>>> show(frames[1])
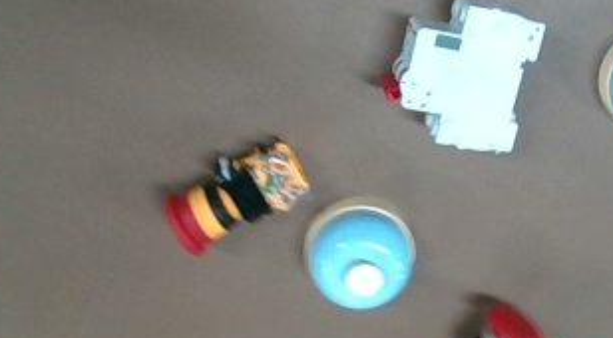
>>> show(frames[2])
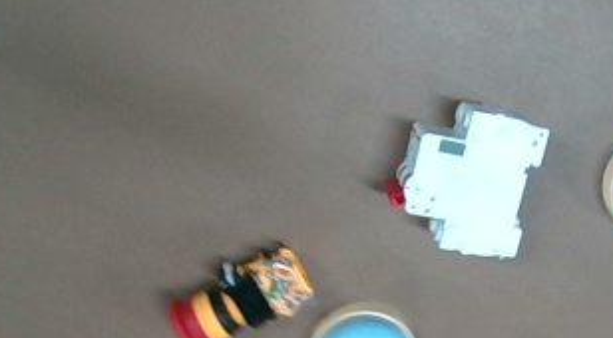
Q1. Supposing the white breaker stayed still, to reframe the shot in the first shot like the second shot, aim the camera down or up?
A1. up

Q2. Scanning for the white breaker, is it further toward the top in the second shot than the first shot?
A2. no

